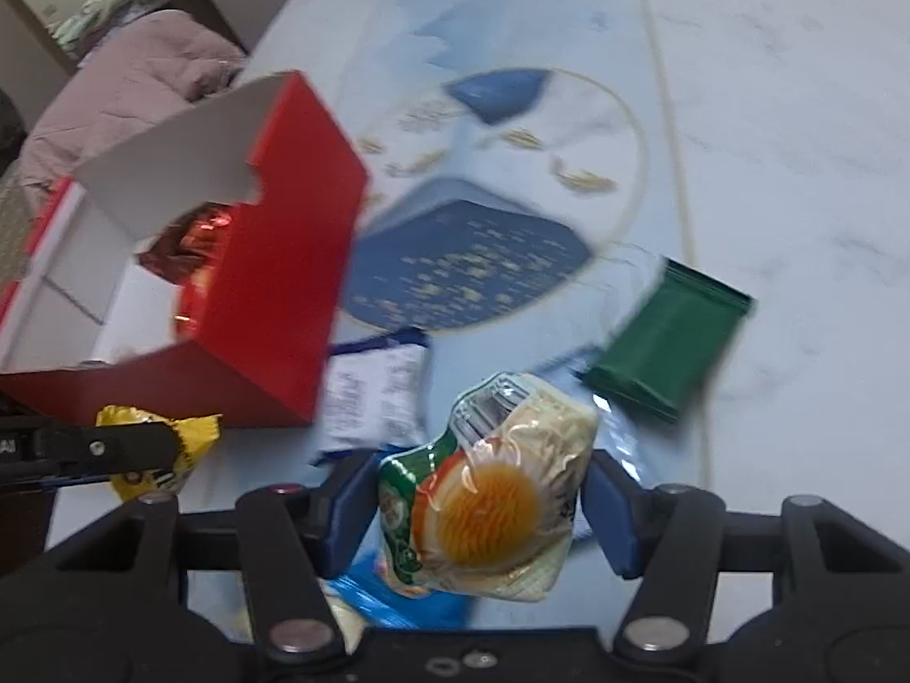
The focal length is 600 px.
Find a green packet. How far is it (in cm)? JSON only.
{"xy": [478, 505], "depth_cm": 12.1}
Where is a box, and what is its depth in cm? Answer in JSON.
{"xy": [78, 337], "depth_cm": 44.4}
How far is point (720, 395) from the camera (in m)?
0.267
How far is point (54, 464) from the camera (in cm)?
16.4
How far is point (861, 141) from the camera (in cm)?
30.7
